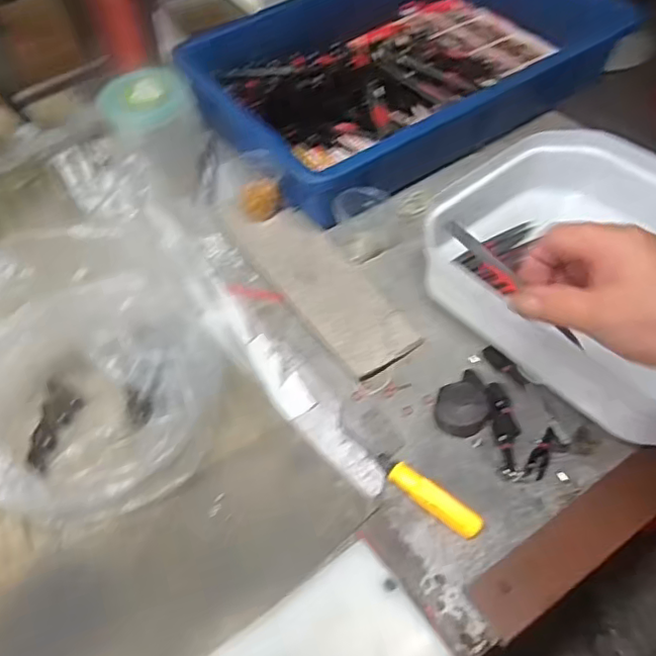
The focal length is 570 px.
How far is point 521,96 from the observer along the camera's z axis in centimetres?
63.8

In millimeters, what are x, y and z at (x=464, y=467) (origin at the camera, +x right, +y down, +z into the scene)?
(99, 104, 420)

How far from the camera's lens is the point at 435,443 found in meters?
0.43

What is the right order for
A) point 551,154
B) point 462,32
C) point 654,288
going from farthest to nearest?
point 462,32 > point 551,154 > point 654,288

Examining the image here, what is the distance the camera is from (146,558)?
37.4 cm

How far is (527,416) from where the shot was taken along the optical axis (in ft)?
1.44

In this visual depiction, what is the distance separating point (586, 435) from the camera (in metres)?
0.43

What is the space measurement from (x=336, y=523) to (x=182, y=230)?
1.075 feet

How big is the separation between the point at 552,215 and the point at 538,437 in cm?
23.8

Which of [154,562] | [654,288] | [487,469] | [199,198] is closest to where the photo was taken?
[654,288]

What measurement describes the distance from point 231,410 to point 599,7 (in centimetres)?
64.3

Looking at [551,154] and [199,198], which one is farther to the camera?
[199,198]

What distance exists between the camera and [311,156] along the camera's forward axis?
2.120 feet

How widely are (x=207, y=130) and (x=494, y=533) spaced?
49.4 cm

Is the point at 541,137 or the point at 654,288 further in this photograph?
the point at 541,137

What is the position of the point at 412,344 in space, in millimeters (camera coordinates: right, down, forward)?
(70, 15, 485)

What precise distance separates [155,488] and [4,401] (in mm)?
139

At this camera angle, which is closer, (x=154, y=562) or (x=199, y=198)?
(x=154, y=562)

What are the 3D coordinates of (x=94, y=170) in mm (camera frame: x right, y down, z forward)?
(-268, -178, 649)

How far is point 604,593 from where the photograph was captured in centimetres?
94.3

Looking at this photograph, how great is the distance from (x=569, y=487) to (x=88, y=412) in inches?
14.75

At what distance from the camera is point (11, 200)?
0.61 m

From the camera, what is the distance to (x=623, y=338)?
0.30 metres
